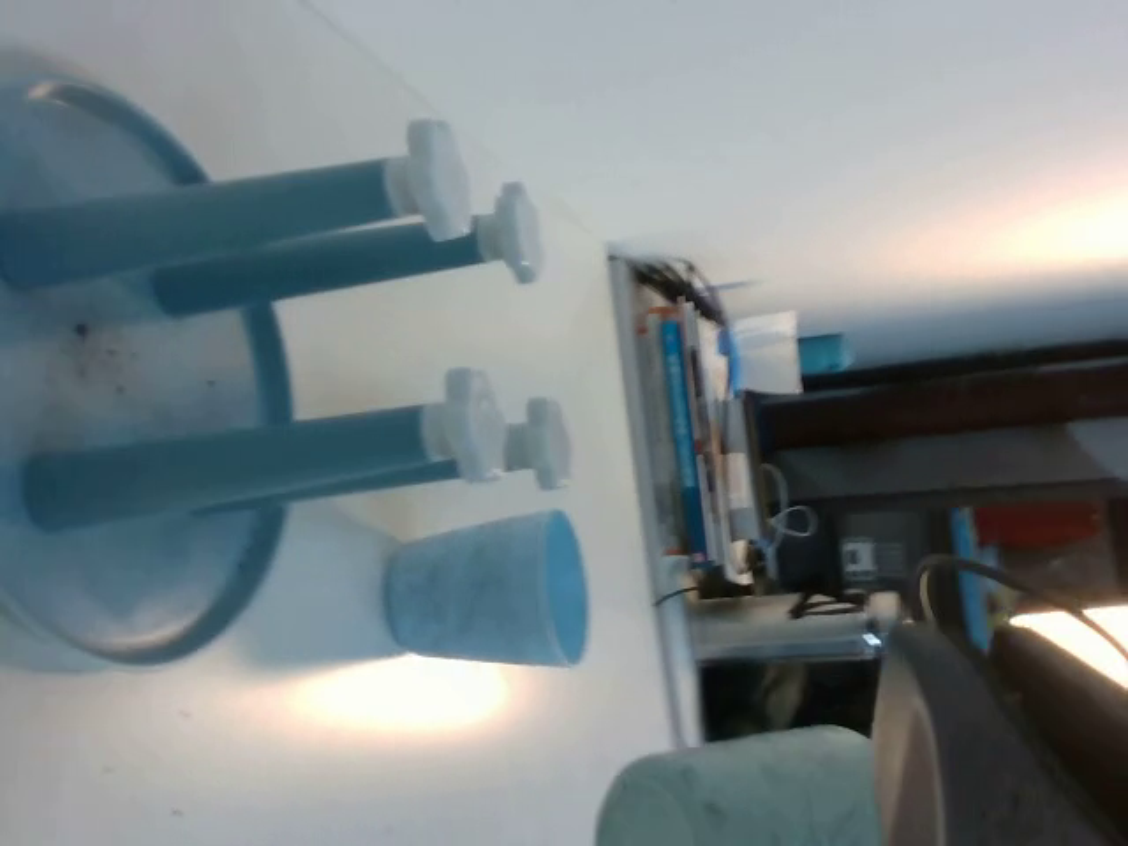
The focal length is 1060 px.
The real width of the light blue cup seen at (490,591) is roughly 68mm.
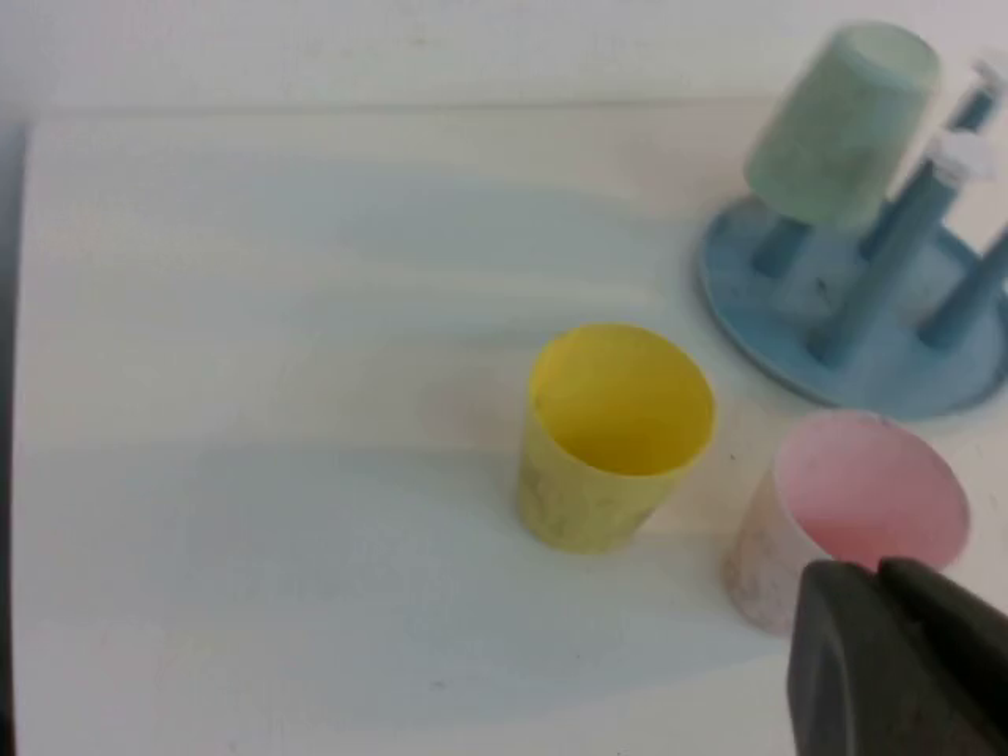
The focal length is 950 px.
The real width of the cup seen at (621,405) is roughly 73mm.
